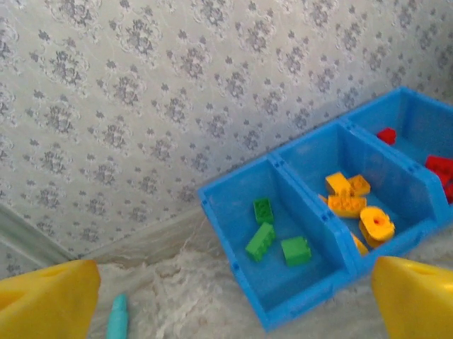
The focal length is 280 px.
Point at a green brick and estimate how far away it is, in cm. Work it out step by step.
Position in the image: (296, 248)
Edge pixels: (293, 238), (299, 263)
Span in the image = √((299 − 293)² + (263 − 238)²) = 26 px
True span ≈ 4.3 cm
Distance from the camera = focal length × true span ÷ span in the image = 280 × 4.3 ÷ 26 = 46.3 cm
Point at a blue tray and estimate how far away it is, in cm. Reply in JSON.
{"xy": [288, 176], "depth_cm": 46.6}
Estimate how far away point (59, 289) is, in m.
0.074
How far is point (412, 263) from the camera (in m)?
0.082
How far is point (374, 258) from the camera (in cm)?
38.9
